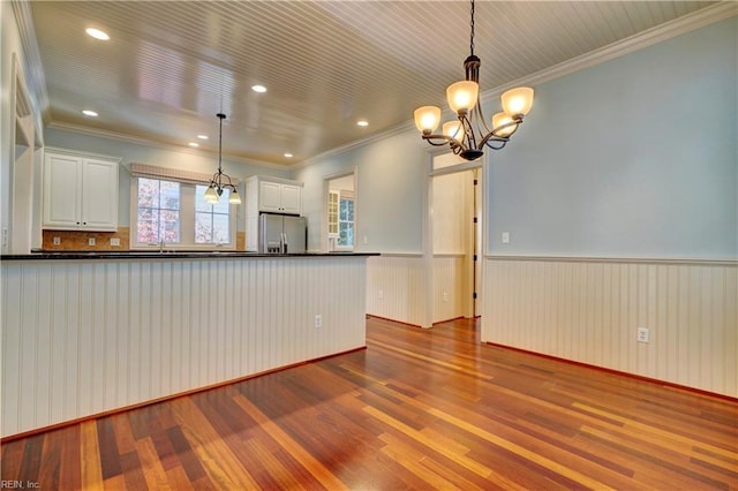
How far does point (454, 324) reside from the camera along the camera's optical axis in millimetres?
4773

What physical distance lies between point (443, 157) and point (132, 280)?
13.0 ft

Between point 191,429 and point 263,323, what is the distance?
1000mm

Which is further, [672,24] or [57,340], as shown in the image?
[672,24]

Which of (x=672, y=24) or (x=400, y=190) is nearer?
(x=672, y=24)

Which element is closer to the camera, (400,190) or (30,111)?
(30,111)

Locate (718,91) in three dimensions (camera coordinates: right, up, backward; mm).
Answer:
(2539, 1117, -2477)

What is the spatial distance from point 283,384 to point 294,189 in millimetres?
4613

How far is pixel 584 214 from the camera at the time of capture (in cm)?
310

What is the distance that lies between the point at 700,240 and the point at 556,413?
1718mm

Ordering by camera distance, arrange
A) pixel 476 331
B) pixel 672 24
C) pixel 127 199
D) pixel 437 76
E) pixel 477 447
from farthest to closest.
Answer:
pixel 127 199
pixel 476 331
pixel 437 76
pixel 672 24
pixel 477 447

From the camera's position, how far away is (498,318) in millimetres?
3732

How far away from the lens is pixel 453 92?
6.55 feet

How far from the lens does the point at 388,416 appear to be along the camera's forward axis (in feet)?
7.12

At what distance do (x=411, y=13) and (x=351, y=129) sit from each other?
8.38 ft

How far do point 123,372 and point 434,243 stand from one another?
12.1 ft

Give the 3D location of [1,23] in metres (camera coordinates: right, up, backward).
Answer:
(-2.14, 1.29, -1.99)

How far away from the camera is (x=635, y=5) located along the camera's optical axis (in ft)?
7.96

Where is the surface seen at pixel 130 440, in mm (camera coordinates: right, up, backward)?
(-1317, -1081, -1889)

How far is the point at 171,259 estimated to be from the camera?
242 cm

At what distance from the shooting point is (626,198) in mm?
2865

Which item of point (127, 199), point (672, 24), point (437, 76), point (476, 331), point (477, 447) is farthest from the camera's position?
point (127, 199)

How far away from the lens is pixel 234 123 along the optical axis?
187 inches
